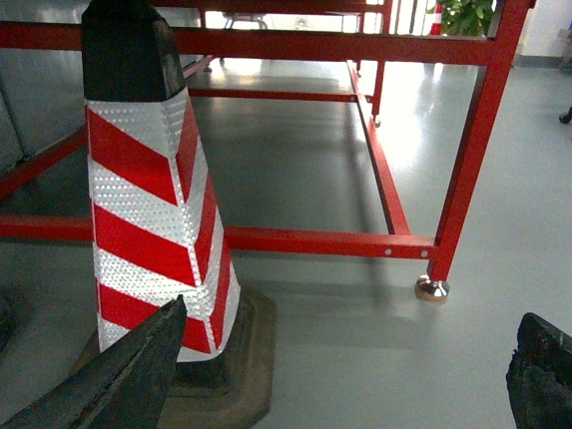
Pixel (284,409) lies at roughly 69.7 centimeters from the camera.
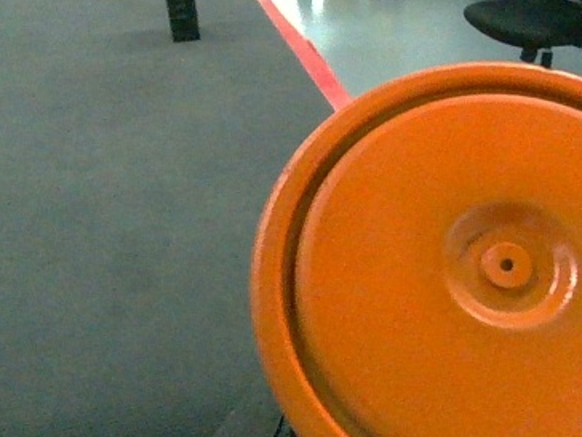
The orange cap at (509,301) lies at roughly 6.3 centimeters from the camera.
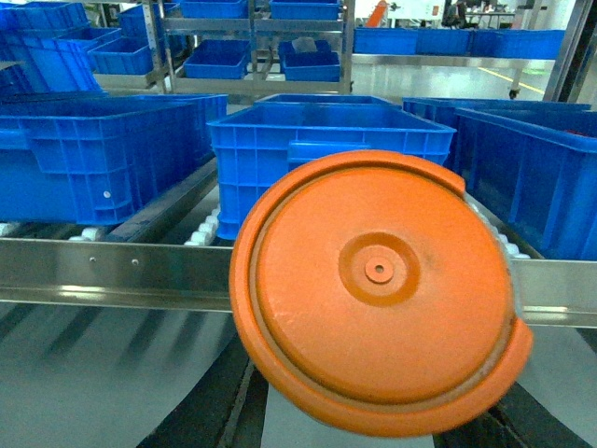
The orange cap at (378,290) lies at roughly 6.5 centimeters from the camera.
